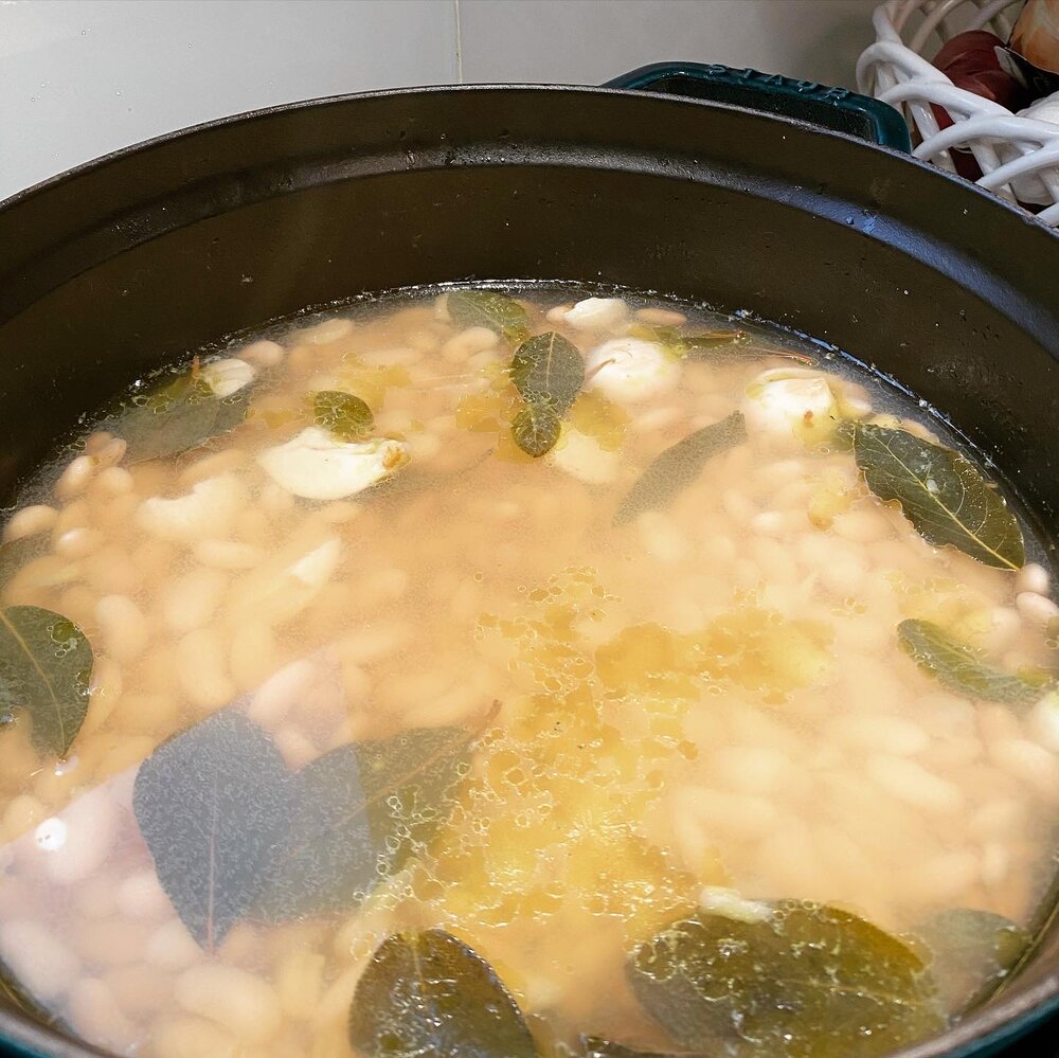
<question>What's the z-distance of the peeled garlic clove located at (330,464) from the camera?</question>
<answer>Relative to the camera, the peeled garlic clove located at (330,464) sits at a depth of 39.5 centimetres.</answer>
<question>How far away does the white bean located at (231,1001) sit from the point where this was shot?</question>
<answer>Looking through the camera, the white bean located at (231,1001) is about 31.2 centimetres away.</answer>
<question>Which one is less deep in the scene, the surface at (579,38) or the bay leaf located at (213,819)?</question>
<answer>Measured from the camera, the closer of the surface at (579,38) and the bay leaf located at (213,819) is the bay leaf located at (213,819).</answer>
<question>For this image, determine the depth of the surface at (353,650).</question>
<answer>In this image, the depth of the surface at (353,650) is roughly 36.0 centimetres.</answer>
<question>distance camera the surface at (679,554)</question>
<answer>Seen from the camera, the surface at (679,554) lies at a depth of 37.7 centimetres.</answer>
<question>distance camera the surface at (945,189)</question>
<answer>The picture puts the surface at (945,189) at a depth of 37.5 centimetres.</answer>
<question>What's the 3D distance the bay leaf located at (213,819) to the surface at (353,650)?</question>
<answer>The vector from the bay leaf located at (213,819) to the surface at (353,650) has a length of 4.8 centimetres.</answer>
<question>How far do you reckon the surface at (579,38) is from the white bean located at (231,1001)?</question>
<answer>The white bean located at (231,1001) lies at a distance from the surface at (579,38) of about 29.1 centimetres.</answer>
